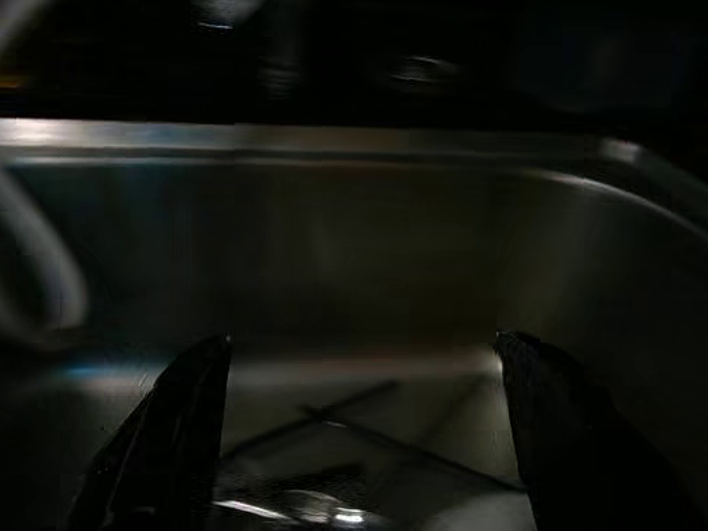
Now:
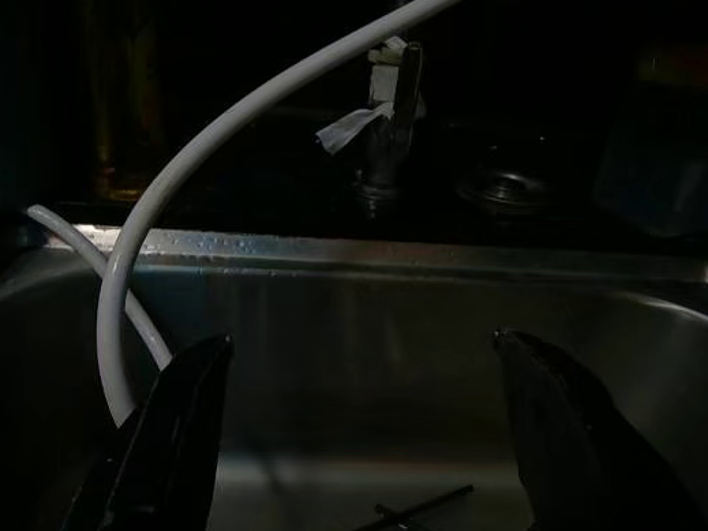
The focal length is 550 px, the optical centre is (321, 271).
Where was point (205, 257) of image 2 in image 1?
[94, 148]
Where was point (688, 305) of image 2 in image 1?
[599, 179]
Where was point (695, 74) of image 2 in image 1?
out of view
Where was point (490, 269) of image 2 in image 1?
[401, 151]
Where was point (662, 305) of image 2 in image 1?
[574, 180]
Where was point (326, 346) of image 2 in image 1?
[236, 240]
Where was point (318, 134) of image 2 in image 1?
[215, 5]
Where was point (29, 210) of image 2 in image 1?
out of view
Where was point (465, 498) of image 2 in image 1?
[390, 391]
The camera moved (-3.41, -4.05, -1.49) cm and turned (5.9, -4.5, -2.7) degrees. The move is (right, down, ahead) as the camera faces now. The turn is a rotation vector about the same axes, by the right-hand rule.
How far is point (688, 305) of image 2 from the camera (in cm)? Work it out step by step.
Same point in image 1: (599, 179)
Lens distortion: small
With the camera's turn undone = (599, 179) rotated by (-5.9, 4.5, 2.7) degrees = (655, 248)
Shift in y = 248 − 305 = -57 px
Pixels from centre = 248 − 271 = -23 px
Depth = (focal length × move down − pixels from centre × move ahead) ÷ shift = (550 × (-4.05) − (-23) × (-1.49)) ÷ (-57) = (-2227.5 − 34.27) ÷ (-57) = -2261.77 ÷ (-57) = 39.7 cm
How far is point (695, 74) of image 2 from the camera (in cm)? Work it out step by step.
Same point in image 1: out of view, so can't triangulate
Depth ≈ 38.0 cm
